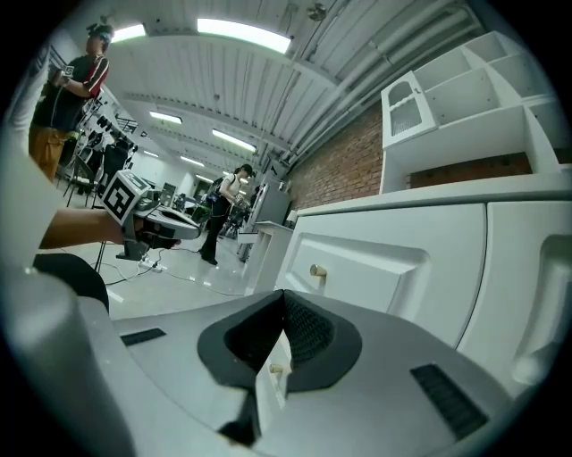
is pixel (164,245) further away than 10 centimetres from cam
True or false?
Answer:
true
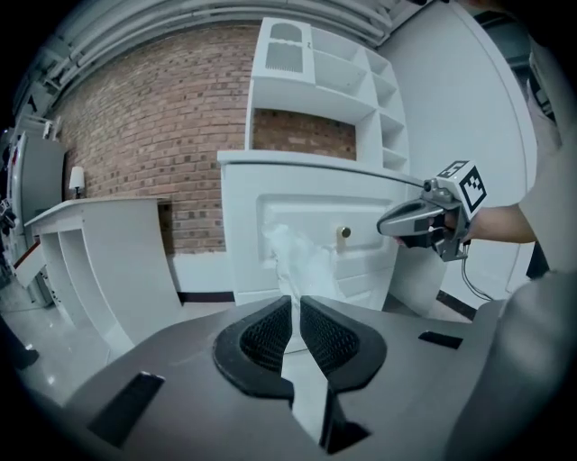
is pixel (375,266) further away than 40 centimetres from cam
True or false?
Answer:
false
